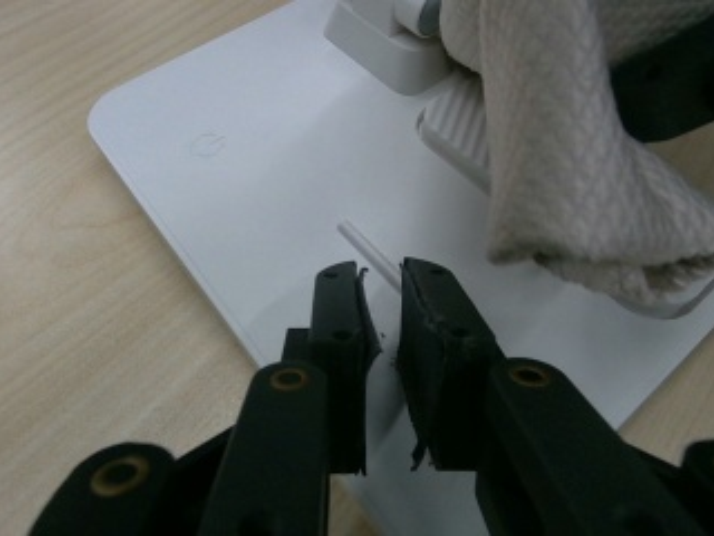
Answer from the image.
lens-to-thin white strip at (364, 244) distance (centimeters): 11.6
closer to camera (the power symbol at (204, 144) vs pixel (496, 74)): pixel (496, 74)
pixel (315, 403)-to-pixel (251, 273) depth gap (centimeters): 6.3
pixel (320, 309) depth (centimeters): 8.3
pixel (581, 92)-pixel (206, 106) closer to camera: pixel (581, 92)
